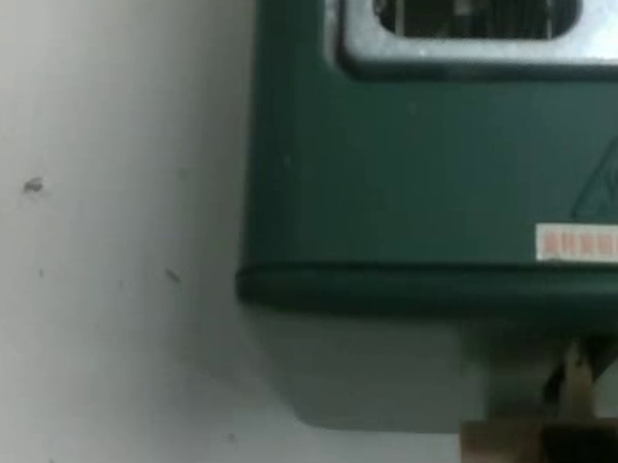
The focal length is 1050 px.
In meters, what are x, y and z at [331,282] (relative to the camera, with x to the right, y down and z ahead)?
(0.004, 0.008, 0.172)

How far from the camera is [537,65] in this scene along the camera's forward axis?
0.566ft

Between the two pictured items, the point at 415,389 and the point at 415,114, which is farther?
the point at 415,389

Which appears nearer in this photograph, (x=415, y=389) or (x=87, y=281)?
(x=415, y=389)

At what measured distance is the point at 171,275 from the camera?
345 mm

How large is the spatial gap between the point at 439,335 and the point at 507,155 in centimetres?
3.4

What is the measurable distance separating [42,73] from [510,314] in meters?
0.24

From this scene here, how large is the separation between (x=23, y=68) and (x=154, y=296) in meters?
0.09

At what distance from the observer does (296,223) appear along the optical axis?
0.568ft

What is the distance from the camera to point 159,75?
36.7 cm

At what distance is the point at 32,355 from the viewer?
13.41 inches

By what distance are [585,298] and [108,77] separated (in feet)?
0.78

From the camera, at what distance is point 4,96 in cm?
36.9

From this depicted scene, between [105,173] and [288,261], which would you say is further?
[105,173]

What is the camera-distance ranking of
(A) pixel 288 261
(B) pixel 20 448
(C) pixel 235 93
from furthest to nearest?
(C) pixel 235 93, (B) pixel 20 448, (A) pixel 288 261

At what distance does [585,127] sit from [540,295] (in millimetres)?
28

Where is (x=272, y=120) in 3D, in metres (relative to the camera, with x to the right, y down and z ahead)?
(-0.006, -0.019, 0.179)

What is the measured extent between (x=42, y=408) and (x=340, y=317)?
0.19 meters

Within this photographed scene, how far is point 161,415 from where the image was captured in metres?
0.33

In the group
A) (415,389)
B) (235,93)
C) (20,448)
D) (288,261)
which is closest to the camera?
(288,261)

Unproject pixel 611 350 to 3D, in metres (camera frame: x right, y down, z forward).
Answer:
(0.054, 0.021, 0.184)

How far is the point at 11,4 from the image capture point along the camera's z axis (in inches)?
14.93

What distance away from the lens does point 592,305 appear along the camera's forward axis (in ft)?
0.55
